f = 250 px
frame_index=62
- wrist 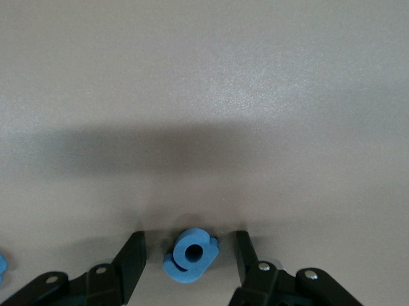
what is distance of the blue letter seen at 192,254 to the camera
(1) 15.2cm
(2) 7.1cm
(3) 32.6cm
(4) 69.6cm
(1)

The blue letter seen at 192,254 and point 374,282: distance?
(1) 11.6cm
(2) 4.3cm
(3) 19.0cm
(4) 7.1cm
(1)

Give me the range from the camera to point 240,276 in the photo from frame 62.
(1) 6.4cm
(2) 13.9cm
(2)

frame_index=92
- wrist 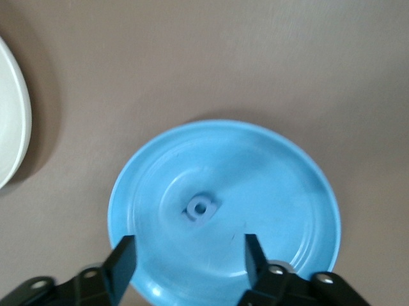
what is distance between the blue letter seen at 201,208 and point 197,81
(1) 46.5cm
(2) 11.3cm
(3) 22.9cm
(2)

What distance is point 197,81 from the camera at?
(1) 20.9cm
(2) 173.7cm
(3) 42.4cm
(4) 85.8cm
(1)

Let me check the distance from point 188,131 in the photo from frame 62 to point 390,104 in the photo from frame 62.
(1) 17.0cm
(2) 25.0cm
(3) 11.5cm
(3)

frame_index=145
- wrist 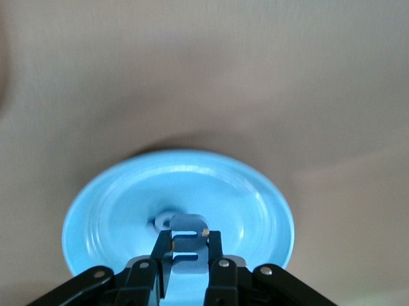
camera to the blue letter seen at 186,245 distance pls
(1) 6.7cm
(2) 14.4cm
(2)

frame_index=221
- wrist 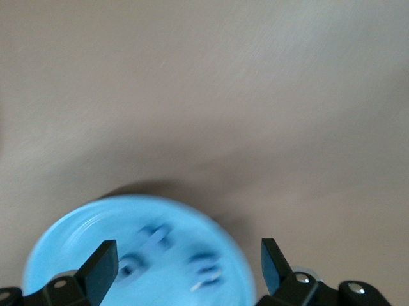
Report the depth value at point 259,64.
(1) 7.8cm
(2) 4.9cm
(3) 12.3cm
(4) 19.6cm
(4)

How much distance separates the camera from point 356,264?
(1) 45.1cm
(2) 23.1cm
(2)

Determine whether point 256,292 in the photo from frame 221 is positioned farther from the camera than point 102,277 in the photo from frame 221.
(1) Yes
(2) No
(1)

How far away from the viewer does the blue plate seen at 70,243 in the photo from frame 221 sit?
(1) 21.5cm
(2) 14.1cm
(1)

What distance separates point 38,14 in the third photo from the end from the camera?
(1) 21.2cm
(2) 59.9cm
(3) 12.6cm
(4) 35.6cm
(1)

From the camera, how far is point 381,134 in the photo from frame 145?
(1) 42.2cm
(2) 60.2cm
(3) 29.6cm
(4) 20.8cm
(4)

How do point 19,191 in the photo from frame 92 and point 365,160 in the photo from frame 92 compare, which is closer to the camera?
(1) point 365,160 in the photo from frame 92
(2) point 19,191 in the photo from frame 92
(1)

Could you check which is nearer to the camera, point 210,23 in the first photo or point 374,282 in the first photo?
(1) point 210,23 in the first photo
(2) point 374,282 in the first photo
(1)

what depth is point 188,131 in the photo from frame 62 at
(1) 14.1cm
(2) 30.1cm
(1)

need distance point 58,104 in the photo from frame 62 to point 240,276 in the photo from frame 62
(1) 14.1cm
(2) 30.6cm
(1)

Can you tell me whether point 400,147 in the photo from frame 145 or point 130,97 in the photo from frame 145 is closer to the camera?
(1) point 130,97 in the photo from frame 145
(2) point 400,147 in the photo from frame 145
(1)

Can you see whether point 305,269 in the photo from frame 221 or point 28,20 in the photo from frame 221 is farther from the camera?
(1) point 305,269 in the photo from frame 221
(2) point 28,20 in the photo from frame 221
(1)

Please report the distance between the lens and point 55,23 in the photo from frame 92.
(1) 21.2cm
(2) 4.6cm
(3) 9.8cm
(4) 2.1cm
(1)

